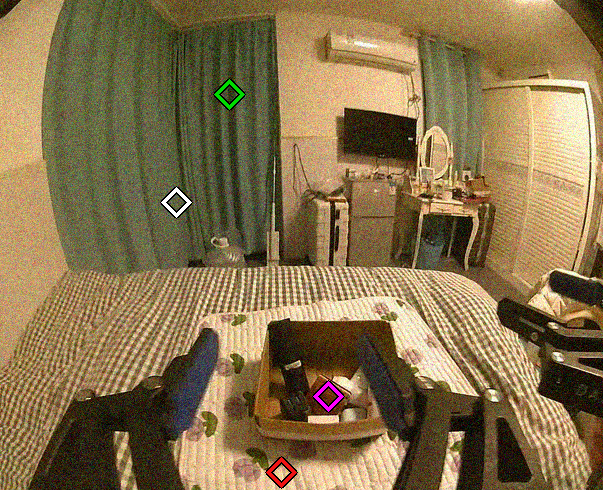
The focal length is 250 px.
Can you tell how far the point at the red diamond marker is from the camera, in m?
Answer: 0.26
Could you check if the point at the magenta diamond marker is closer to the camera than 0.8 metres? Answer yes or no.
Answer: Yes.
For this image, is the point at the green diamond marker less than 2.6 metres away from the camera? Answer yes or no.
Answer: Yes.
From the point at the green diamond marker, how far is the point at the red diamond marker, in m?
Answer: 2.48
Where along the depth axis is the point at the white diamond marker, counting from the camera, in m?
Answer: 2.01
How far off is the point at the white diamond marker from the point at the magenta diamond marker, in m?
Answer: 2.09
